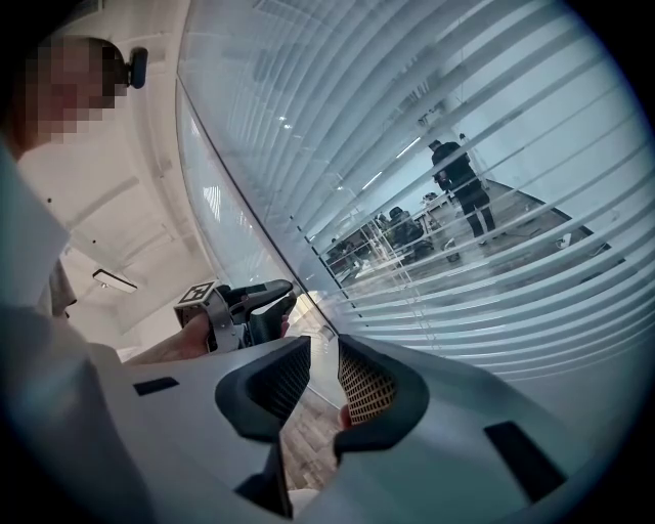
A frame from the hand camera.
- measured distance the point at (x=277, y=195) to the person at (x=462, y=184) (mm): 238
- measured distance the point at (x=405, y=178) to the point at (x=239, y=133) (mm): 303
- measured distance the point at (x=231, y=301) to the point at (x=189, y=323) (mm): 72
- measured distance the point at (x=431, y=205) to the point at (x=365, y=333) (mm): 224
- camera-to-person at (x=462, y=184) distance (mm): 86
